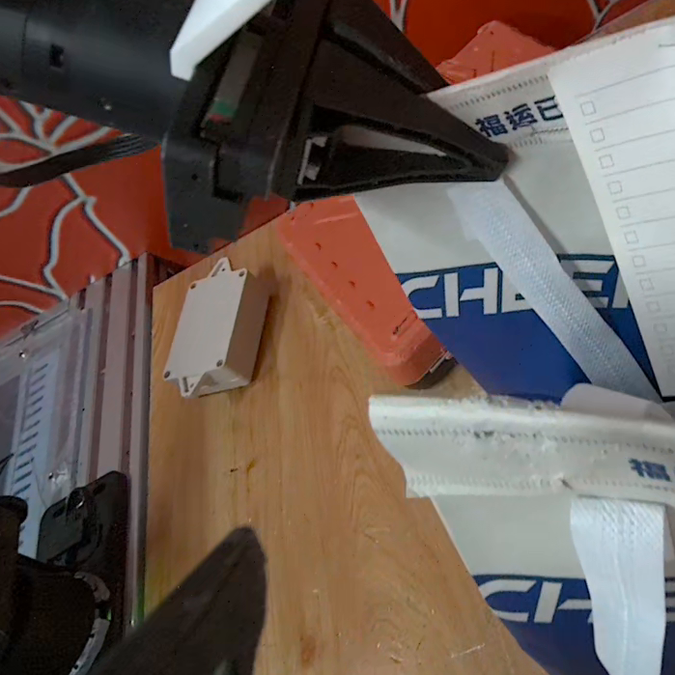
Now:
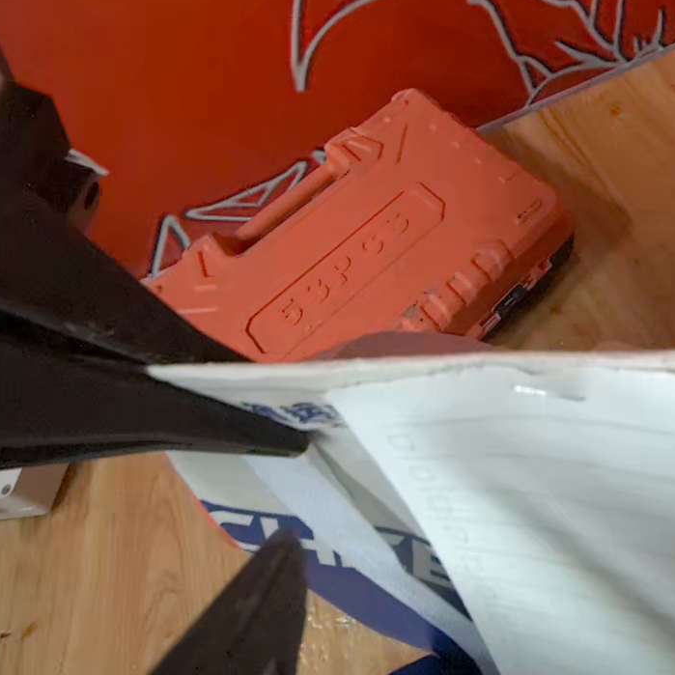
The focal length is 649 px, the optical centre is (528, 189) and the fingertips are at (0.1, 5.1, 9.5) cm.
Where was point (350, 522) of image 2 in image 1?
[525, 239]
